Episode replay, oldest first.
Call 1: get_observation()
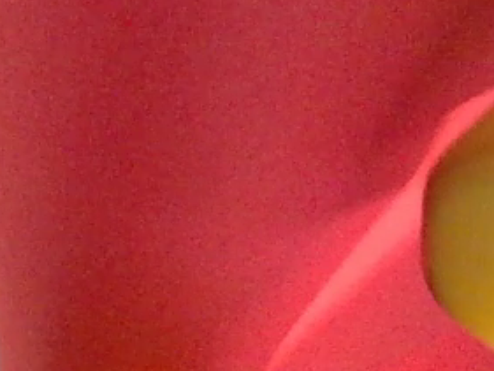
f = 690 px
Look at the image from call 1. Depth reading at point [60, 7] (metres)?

0.070 metres.

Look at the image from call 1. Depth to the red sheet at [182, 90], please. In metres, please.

0.079 metres.

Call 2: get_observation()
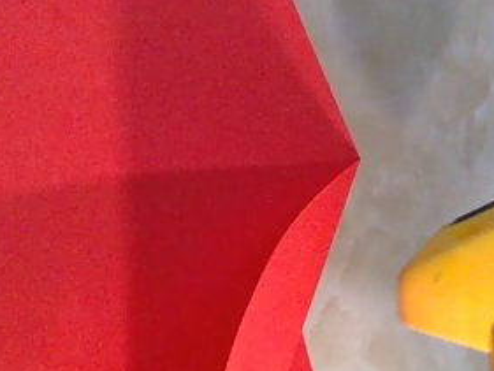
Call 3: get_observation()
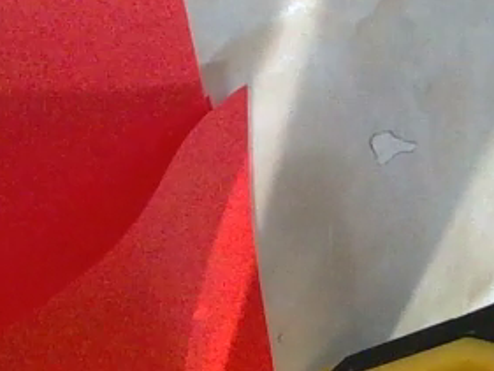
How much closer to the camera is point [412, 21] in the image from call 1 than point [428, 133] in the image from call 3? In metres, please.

0.053 metres.

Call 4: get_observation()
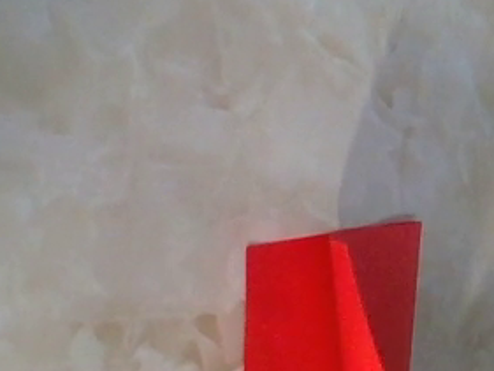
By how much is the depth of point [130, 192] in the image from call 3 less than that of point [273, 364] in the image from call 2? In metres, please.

0.094 metres.

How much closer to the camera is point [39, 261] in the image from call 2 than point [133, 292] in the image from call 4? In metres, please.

0.051 metres.

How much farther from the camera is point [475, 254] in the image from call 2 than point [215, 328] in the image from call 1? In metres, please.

0.104 metres.

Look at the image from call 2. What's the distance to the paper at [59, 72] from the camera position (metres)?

0.158 metres.

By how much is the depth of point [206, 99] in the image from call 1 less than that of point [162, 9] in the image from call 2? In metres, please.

0.101 metres.

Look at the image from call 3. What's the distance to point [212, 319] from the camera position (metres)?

0.109 metres.

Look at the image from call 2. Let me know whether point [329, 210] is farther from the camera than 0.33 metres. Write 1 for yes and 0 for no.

0

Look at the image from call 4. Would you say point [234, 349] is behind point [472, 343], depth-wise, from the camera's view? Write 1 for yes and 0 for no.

0

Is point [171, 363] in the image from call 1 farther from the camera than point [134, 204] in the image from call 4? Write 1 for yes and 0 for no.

0

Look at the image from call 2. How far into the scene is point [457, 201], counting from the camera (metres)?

0.283 metres.

